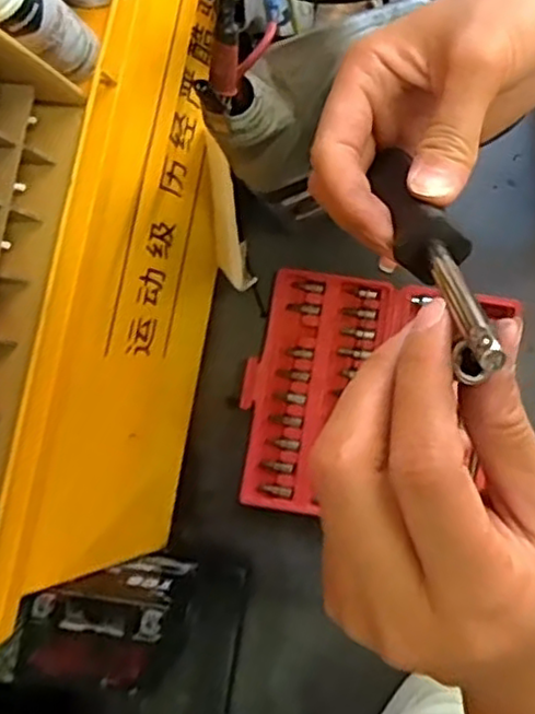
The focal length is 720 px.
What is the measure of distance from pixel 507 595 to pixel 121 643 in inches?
22.15

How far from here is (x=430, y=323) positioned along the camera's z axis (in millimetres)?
182

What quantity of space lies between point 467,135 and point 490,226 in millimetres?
562

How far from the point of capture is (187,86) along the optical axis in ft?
2.298

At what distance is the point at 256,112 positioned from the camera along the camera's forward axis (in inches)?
19.92

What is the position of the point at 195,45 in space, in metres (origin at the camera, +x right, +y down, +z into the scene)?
(-0.072, -0.310, 0.694)

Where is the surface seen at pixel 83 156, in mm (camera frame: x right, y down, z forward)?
(-134, -153, 553)

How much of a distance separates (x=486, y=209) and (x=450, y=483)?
648 mm

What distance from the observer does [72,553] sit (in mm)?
726

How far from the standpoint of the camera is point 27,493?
1.925 feet

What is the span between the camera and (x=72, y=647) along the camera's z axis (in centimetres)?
68.3

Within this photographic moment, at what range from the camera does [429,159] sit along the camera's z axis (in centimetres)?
22.7

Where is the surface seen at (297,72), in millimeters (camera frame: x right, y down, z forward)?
(21, -212, 514)

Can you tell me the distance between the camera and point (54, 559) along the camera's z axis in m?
0.709

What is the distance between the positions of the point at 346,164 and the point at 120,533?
59.5cm

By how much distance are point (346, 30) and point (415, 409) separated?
0.402 meters

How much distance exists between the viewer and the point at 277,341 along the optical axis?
784mm
